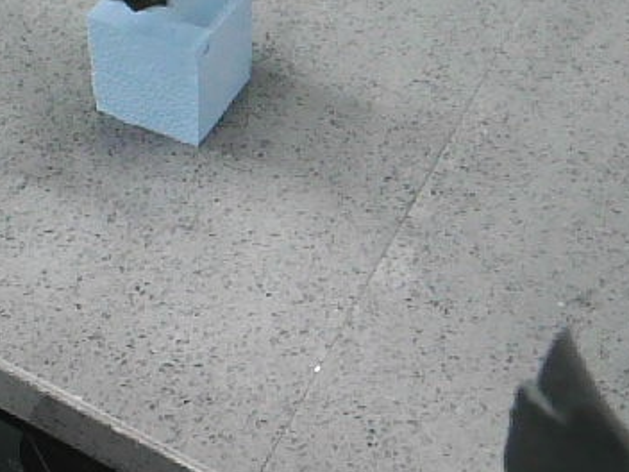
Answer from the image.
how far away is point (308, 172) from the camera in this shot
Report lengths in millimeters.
~430 millimeters

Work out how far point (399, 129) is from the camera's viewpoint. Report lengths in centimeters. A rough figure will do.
~46 centimeters

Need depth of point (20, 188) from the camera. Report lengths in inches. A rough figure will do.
~16 inches

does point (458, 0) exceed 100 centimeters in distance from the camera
no

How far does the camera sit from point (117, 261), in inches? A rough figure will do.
~15 inches

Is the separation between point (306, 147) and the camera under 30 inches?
yes

